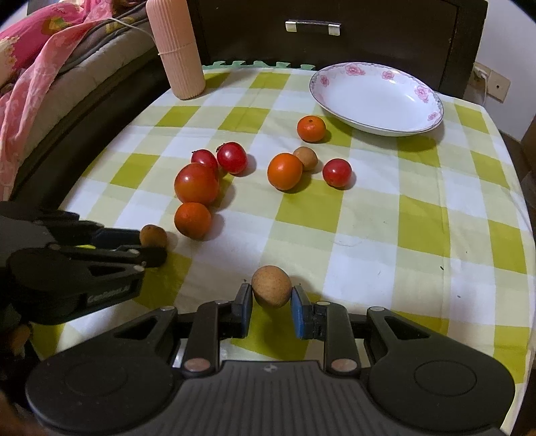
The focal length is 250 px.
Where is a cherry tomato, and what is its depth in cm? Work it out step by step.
Location: (337, 170)
Edge pixels: (323, 167), (350, 177)
Apparent size = √((350 − 323)² + (177 − 167)²) = 29 px
True size ≈ 2.8 cm
Distance from the camera = focal length × true size / apparent size = 250 × 2.8 / 29 = 24.1 cm
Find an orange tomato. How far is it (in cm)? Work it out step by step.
Location: (285, 168)
Edge pixels: (276, 188), (293, 154)
Apparent size = √((293 − 276)² + (188 − 154)²) = 38 px
True size ≈ 3.6 cm
Distance from the camera = focal length × true size / apparent size = 250 × 3.6 / 38 = 23.7 cm
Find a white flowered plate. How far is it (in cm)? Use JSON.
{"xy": [377, 99], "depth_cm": 29.9}
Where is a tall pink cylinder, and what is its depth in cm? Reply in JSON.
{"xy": [183, 50], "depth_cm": 28.0}
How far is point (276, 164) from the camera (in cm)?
22.8
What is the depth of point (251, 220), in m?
0.230
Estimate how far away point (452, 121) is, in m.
0.272
